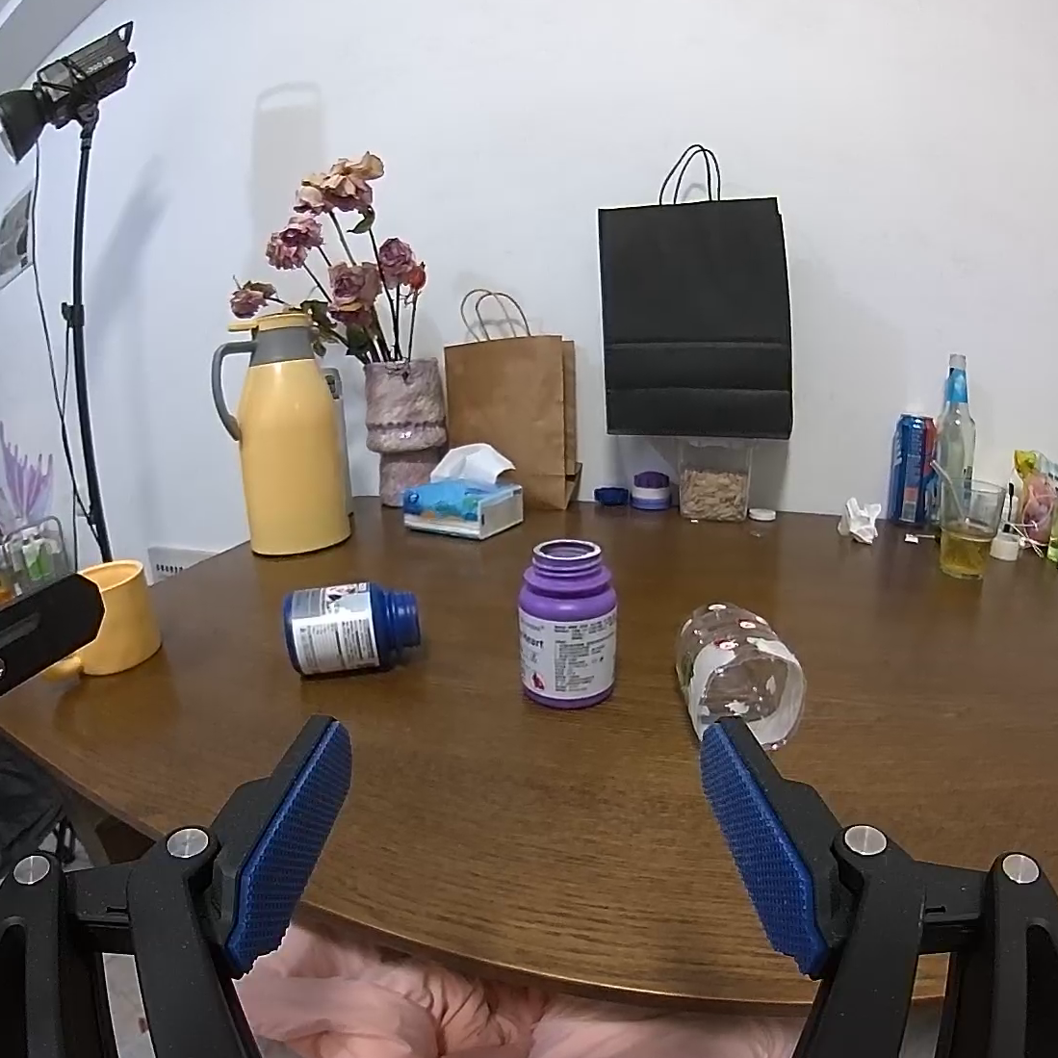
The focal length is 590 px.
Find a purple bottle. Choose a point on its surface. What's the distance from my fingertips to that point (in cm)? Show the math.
Where the fingertips would meet: at (531, 727), depth ≈ 12.9 cm
Purple bottle: at (567, 624), depth ≈ 35.3 cm
Ahead = object depth - fingertip depth = 35.3 - 12.9 = 22.4 cm
Right of the fingertips ≈ 2.4 cm
Down from the fingertips ≈ 0.0 cm
Straight-line distance = sqrt(ahead^2 + right^2 + down^2) = sqrt(22.4^2 + 2.4^2 + 0.0^2) = 22.5 cm
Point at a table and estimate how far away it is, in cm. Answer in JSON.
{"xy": [536, 855], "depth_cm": 25.5}
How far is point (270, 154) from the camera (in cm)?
92.4
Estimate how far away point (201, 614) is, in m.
0.545
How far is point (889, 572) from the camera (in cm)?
58.7
